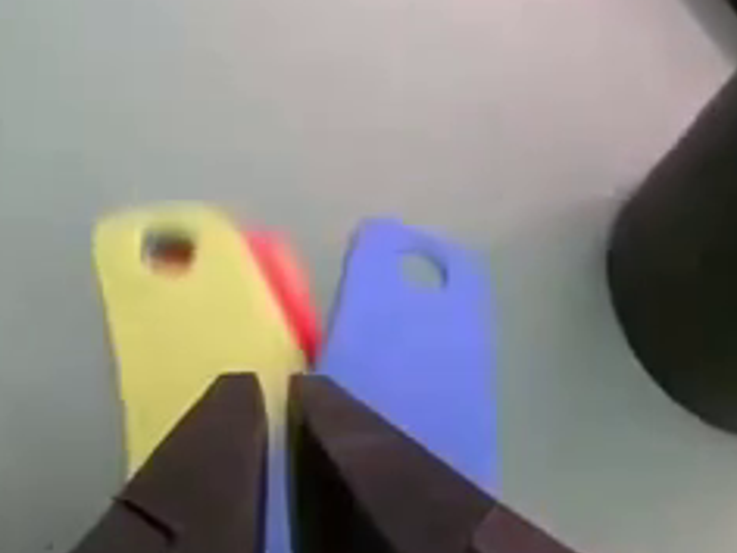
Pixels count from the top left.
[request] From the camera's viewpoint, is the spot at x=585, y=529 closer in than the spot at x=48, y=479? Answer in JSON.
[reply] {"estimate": false}
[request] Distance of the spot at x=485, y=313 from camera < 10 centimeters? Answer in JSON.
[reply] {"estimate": false}
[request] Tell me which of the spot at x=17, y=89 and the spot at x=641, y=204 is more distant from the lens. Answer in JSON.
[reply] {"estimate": "spot at x=641, y=204"}
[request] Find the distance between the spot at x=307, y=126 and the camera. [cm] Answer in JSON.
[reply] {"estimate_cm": 27.5}
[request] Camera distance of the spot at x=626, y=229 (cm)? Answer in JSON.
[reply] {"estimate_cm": 28.8}
